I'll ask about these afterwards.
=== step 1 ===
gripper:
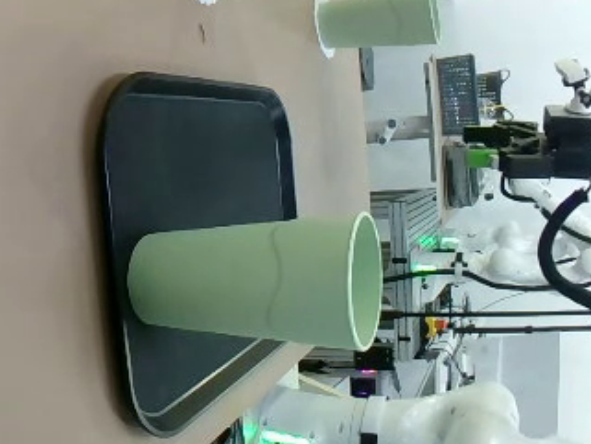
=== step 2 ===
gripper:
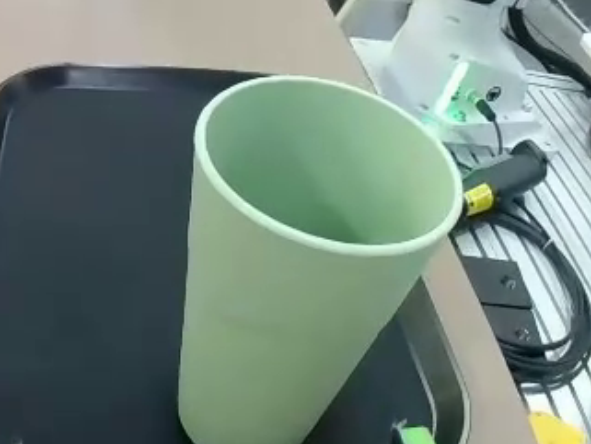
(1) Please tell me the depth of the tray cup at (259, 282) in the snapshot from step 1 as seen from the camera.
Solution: 15.9 inches
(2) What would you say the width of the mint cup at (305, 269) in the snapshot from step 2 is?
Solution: 3.0 inches
